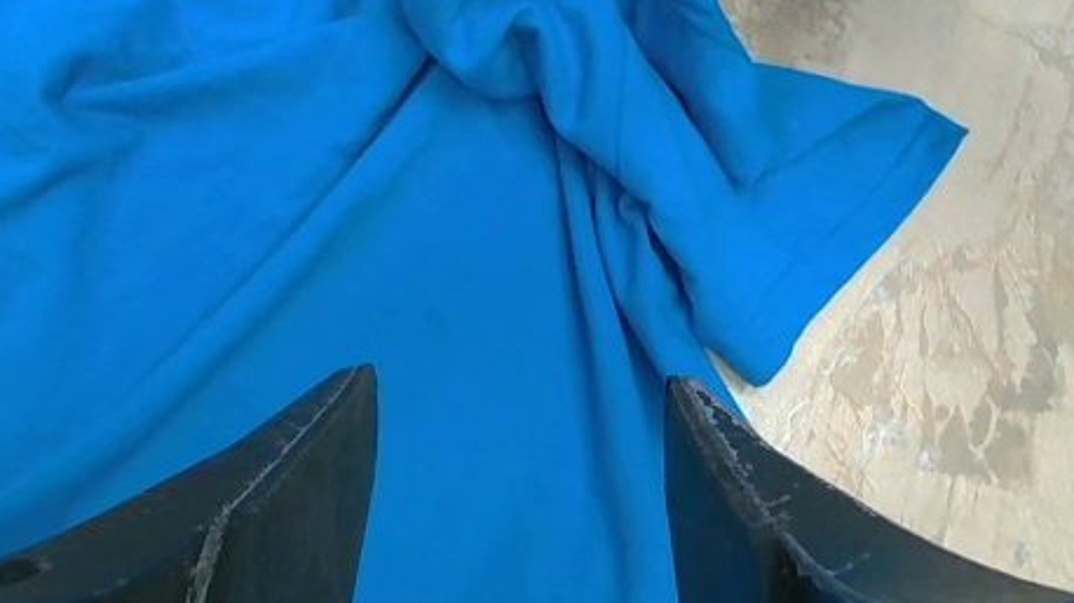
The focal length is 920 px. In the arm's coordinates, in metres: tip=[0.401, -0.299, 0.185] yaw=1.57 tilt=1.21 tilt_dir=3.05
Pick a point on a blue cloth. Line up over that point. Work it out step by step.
Blue cloth: at (352, 69)
Where the gripper would land: (418, 488)
Error right in the picture: about -0.033 m
Error up in the picture: about 0.143 m
Picture right, in the arm's axes = (cos(yaw), sin(yaw)) = (cos(1.57), sin(1.57)) = (0.001, 1.000)
Picture up, in the arm's axes = (-sin(yaw), cos(yaw)) = (-1.000, 0.001)
Move = error right * picture right + error up * picture up = -0.033 * (0.001, 1.000) + 0.143 * (-1.000, 0.001) = (-0.143, -0.033) m
Target = tip + move = (0.401, -0.299) + (-0.143, -0.033) = (0.258, -0.332) m
Length of the move = sqrt((-0.143)^2 + (-0.033)^2) = 0.147 m
Lined up already (within 0.02 m)? 0.147 >= 0.02, so no
